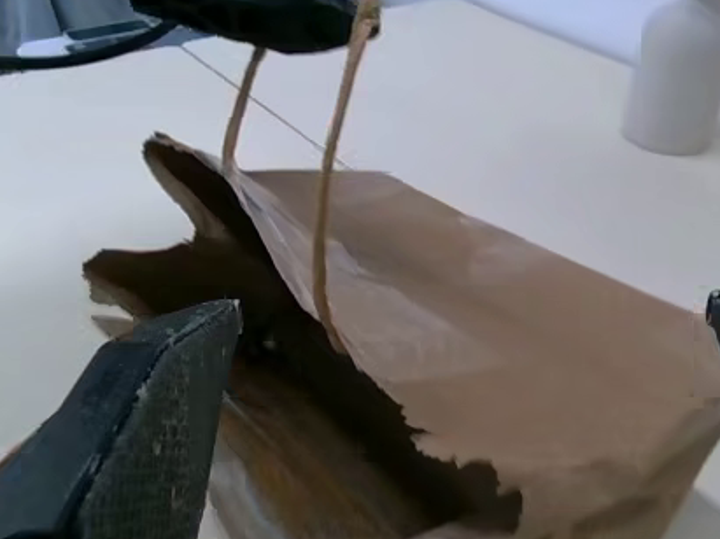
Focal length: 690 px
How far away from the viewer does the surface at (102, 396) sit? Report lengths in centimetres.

7.2 centimetres.

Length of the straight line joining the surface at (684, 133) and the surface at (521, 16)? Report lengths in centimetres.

36.8 centimetres.

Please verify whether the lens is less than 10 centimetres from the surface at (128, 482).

Yes.

